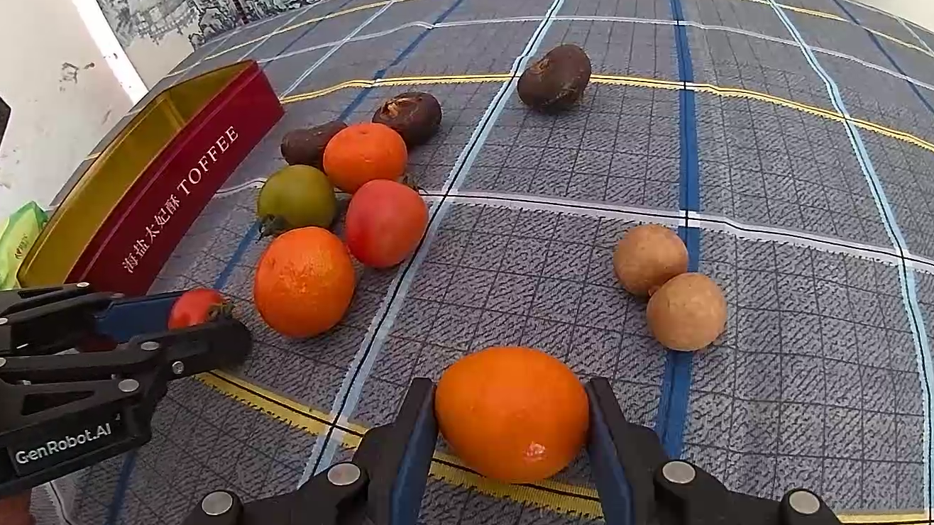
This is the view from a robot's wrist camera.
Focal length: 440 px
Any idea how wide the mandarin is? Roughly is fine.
about 38 mm
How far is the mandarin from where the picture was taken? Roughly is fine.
about 97 mm
